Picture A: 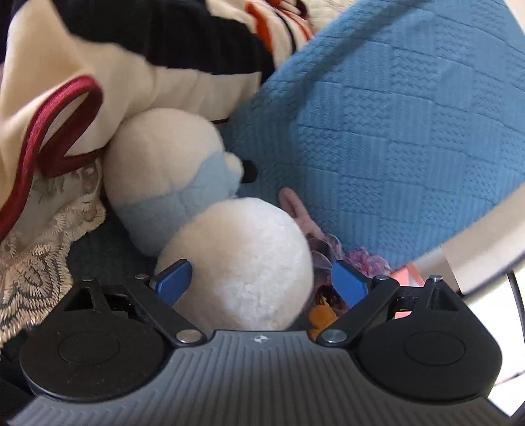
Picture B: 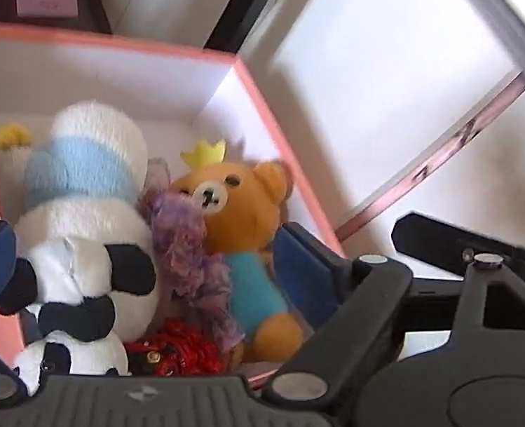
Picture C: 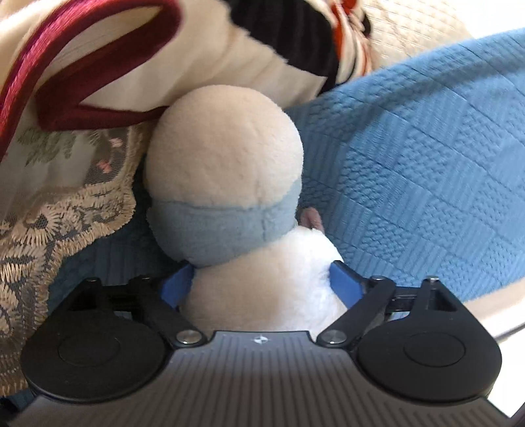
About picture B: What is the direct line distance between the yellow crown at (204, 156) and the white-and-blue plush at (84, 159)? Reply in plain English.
Somewhere around 6.6 inches.
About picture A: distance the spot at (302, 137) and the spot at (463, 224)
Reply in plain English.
Just about 10.7 inches.
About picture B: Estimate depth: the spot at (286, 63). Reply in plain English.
Looks like 28.1 inches.
